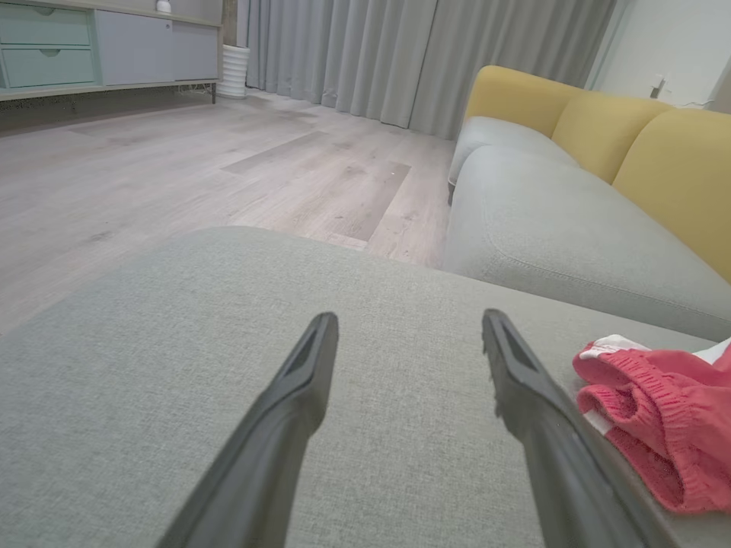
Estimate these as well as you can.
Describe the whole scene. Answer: A two-fingered gripper reaches over a grey upholstered surface in a living room, with a crumpled garment at the right. Beyond it are a sofa with a yellow back, a pale wood-look floor and long grey curtains. A low cabinet and a white plant pot stand at the far left.
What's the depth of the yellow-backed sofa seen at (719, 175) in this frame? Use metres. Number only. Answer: 0.85
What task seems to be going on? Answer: The gripper seems to be about to pick up or fold a piece of clothing lying on the seat.
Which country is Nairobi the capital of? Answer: Kenya
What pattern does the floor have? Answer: Pale wood-grain planks
